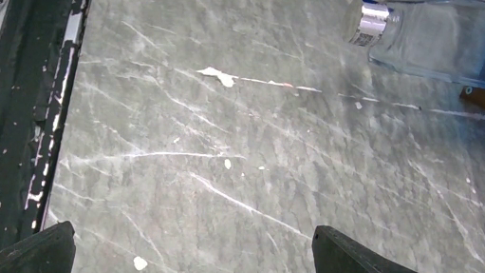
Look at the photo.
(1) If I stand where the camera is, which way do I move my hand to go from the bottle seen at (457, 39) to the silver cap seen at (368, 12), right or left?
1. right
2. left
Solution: 2
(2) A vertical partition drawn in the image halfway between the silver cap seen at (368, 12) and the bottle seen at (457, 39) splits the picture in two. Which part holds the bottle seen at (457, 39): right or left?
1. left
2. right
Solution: 2
